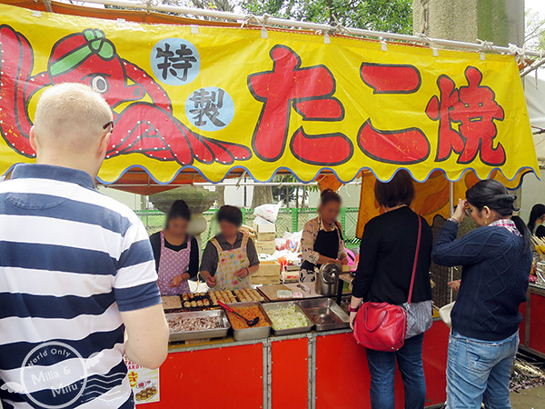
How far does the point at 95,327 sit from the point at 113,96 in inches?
61.8

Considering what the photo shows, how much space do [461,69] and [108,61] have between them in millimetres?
2834

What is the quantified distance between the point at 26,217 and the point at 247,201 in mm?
15626

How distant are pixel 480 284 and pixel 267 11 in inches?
498

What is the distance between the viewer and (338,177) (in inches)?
103

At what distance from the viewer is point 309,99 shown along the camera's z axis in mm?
2613

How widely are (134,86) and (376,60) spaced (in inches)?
73.4

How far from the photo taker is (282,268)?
8594mm

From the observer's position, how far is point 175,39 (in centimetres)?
242

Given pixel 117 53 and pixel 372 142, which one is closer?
pixel 117 53

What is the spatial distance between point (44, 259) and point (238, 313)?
233 centimetres

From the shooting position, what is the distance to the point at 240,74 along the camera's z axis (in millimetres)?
2512

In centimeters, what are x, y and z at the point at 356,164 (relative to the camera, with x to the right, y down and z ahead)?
(64, -30, 265)

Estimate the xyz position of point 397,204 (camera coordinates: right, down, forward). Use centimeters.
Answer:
(99, 0, 277)

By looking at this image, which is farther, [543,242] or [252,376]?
[543,242]

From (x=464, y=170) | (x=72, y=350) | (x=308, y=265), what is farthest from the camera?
(x=308, y=265)

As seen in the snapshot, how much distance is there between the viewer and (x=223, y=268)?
174 inches

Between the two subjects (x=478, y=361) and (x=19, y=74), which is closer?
(x=19, y=74)

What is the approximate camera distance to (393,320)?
8.60 feet

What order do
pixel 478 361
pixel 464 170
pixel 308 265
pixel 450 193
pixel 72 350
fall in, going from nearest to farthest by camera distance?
pixel 72 350 → pixel 478 361 → pixel 464 170 → pixel 450 193 → pixel 308 265

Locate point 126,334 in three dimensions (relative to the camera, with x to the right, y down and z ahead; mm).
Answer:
(-542, 481, 1298)

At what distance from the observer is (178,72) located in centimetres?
241

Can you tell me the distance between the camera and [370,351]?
2.89 meters
